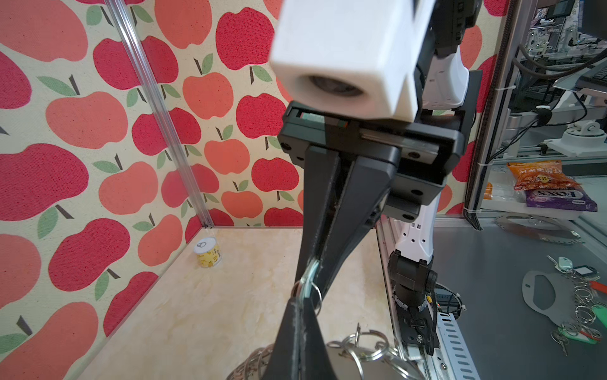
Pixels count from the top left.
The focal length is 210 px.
what is distance of the point at column 123, row 50 to the camera
a) 65.9 centimeters
b) 37.5 centimeters
c) 21.4 centimeters
a

How far are the point at column 522, row 332 and the point at column 227, row 232 from each other?
a) 86.0 centimeters
b) 183.3 centimeters
a

Looking at this photo, is the point at column 135, row 101 or the point at column 478, row 338 farther from where the picture was taken?
a) the point at column 478, row 338
b) the point at column 135, row 101
b

distance camera the point at column 522, row 332
a) 10.0 centimeters
b) 4.9 centimeters
c) 20.6 centimeters
d) 42.2 centimeters
d

i need the depth for the point at column 227, row 232
a) 171.2 centimeters
b) 340.8 centimeters
c) 86.0 centimeters
c

